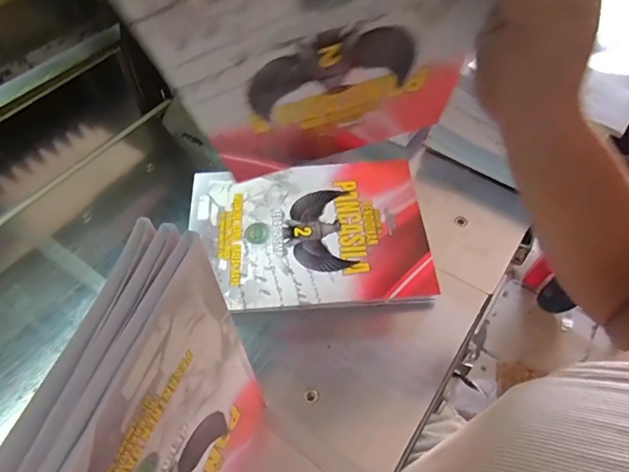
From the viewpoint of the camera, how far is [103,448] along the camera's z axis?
0.643ft

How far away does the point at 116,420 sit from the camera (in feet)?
0.66

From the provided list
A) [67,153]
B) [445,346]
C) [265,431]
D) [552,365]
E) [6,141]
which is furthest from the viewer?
[552,365]

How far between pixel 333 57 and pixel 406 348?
0.35 metres

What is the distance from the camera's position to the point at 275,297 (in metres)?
0.53

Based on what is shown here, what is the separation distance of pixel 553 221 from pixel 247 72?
0.25 metres

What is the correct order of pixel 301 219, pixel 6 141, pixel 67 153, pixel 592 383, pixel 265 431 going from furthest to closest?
pixel 67 153 → pixel 6 141 → pixel 301 219 → pixel 265 431 → pixel 592 383

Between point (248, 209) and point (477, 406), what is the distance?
912 mm

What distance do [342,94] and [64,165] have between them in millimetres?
707

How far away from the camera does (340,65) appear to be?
12.45 inches

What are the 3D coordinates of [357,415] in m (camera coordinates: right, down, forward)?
(0.046, 0.191, 0.477)

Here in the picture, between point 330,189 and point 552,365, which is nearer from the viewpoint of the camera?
point 330,189

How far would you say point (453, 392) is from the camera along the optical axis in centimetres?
121.5

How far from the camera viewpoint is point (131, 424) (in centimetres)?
21.8

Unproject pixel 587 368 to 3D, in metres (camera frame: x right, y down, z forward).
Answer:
(0.152, 0.074, 0.250)

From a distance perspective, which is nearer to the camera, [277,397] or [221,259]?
[277,397]

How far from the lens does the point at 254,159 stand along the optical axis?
418 mm

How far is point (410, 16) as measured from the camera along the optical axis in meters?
0.28

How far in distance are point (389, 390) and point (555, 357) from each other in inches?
38.64

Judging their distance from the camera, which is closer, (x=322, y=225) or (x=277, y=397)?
(x=277, y=397)

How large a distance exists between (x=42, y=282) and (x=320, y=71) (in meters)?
0.46

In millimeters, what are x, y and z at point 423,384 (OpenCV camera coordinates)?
(123, 167, 504)

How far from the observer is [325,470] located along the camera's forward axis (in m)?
0.44
